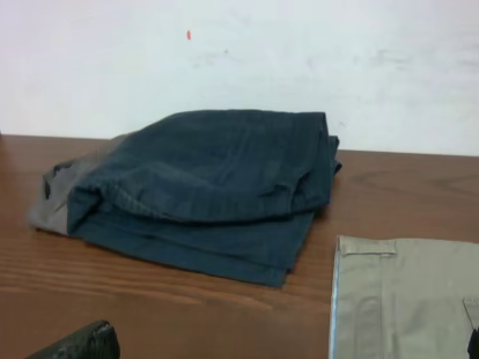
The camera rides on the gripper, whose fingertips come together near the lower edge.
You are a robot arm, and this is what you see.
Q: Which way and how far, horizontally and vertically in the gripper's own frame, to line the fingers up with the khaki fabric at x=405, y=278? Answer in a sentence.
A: You'd move 10.0cm right and 13.4cm down.
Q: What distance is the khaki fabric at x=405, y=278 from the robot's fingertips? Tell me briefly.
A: 26.7cm, roughly.
